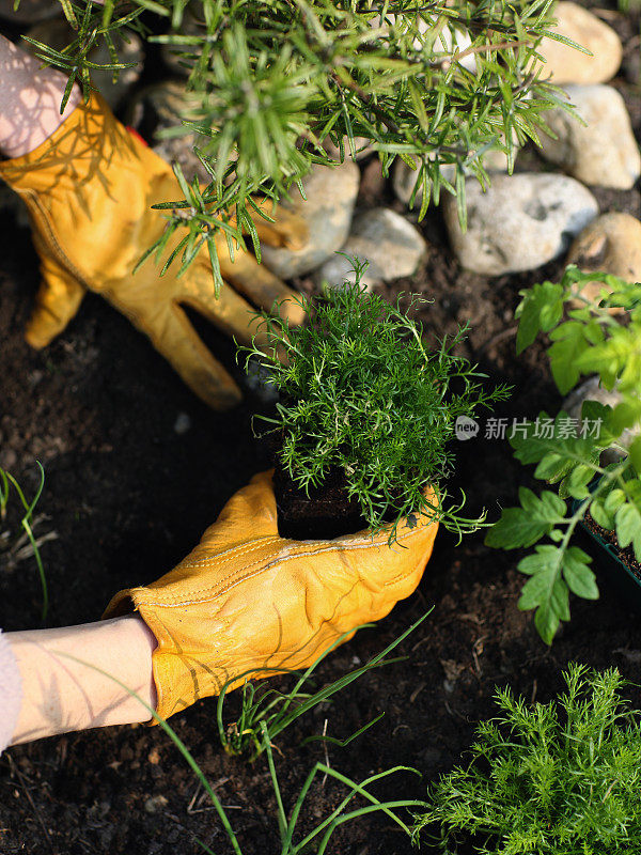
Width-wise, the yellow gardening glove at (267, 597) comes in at 10 centimeters.
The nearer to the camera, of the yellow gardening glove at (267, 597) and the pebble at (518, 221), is the yellow gardening glove.
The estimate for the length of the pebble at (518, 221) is 11 centimeters.
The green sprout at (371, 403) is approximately 15 centimeters in width.
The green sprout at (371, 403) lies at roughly 47 centimeters from the camera.
